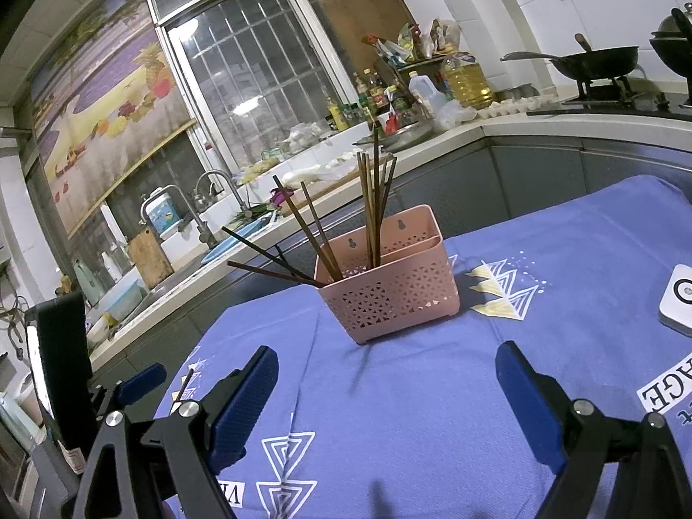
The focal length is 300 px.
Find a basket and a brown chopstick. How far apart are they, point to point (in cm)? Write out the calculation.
Basket: pixel (411, 289), depth ~ 35.0 cm
Brown chopstick: pixel (312, 239), depth ~ 33.7 cm
Offset across the image ~ 13.0 cm
Depth offset = 35.0 - 33.7 = 1.3 cm
Total distance = sqrt(offset across the image**2 + depth offset**2) = sqrt(13.0**2 + 1.3**2) = 13.1 cm
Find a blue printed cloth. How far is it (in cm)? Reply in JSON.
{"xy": [387, 451], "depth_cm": 25.2}
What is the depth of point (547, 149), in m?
0.662
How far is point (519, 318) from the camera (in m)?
0.319
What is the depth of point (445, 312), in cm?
37.2
